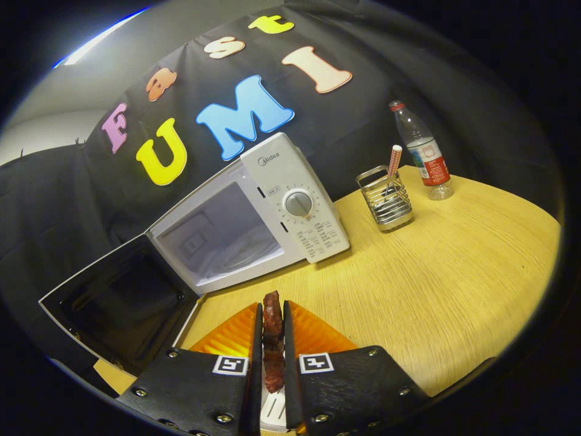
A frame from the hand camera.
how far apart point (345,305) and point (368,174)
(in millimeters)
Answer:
~275 mm
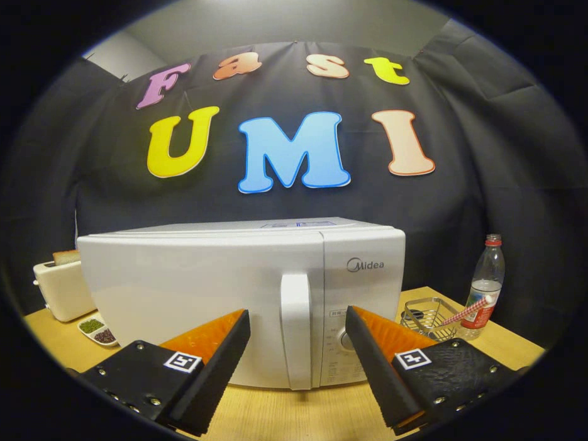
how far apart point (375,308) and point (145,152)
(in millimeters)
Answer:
~882 mm
